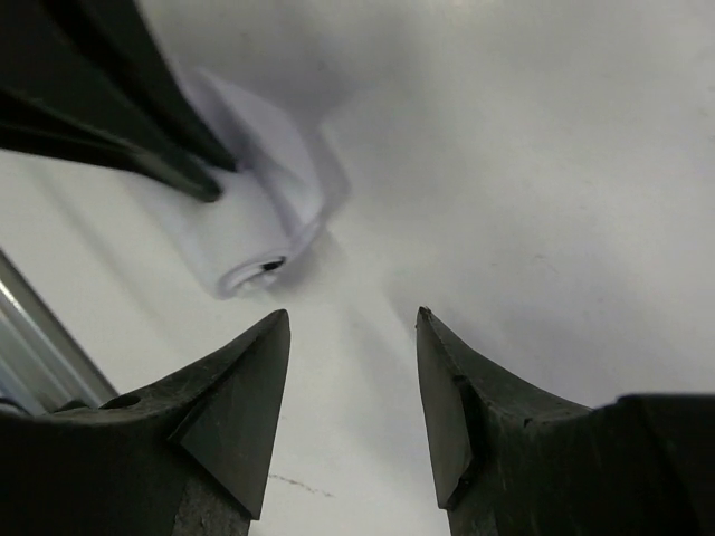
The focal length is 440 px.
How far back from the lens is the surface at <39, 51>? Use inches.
4 inches
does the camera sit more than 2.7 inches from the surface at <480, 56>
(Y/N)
Y
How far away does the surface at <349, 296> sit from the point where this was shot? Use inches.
8 inches
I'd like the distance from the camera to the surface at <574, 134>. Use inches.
6 inches
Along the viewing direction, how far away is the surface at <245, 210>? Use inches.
7 inches
